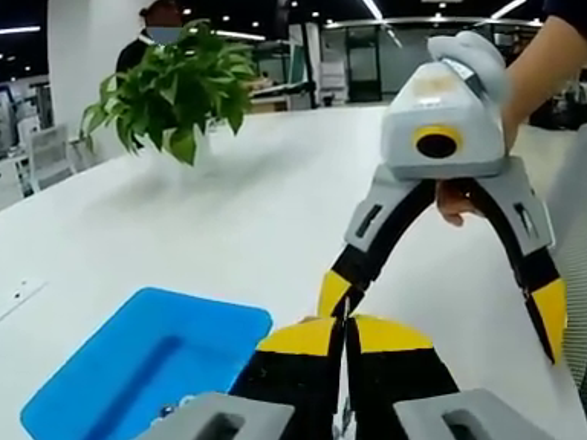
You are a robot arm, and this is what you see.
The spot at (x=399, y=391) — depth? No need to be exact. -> 64 mm
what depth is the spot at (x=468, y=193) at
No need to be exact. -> 191 mm
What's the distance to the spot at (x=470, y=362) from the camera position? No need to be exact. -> 193 mm
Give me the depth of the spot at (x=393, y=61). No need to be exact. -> 4883 mm
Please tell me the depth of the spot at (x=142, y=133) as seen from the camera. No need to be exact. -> 540 mm
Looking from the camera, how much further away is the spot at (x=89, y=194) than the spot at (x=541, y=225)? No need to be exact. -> 551 mm
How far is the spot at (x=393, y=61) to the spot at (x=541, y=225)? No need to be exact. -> 5674 mm
